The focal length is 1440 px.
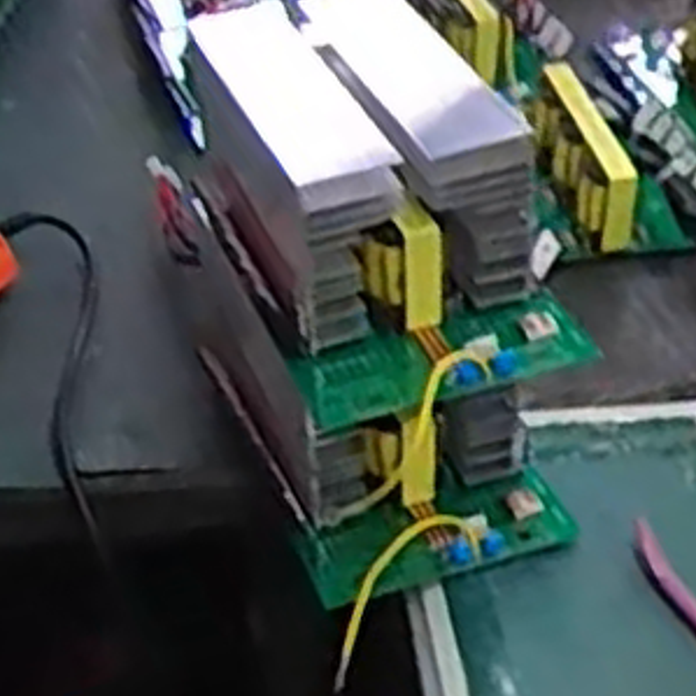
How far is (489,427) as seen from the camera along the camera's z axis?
651 mm

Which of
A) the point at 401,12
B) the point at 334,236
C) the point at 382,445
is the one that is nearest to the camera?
the point at 334,236

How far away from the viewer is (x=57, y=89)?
0.994m

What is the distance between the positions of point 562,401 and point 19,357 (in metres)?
0.288

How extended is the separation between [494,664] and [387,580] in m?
0.058

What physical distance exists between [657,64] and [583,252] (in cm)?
29.6

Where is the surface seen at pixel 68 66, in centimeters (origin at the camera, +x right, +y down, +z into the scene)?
(-19.8, -20.0, 102.0)

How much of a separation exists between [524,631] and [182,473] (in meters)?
0.188

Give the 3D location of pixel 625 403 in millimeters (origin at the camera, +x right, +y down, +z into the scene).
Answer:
(139, 28, 732)

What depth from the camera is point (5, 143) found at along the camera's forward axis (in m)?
0.945

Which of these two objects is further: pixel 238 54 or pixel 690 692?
pixel 238 54

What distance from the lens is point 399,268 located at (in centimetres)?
60.1

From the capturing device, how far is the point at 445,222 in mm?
597

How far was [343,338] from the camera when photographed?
60.8 cm

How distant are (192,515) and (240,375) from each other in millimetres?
75

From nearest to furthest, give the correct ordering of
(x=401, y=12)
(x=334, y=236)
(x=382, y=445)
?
(x=334, y=236) < (x=382, y=445) < (x=401, y=12)

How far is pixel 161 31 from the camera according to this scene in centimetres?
104.7

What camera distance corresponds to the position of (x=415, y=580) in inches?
24.81

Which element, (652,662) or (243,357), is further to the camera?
(243,357)

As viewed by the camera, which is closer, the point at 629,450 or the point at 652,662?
the point at 652,662

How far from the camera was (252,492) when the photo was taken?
27.92 inches

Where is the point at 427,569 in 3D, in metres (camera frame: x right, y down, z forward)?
(0.035, 0.097, 0.630)

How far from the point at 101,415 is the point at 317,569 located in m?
0.161
